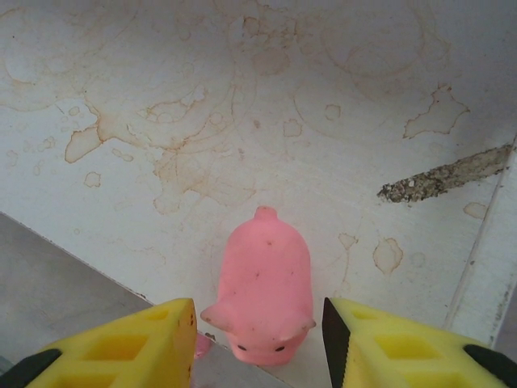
sensor-to-pig located at x=262, y=295 distance: 9.1 cm
pre-approach end effector alignment for the pig located at x=262, y=295: right 0.1 cm / up 0.6 cm
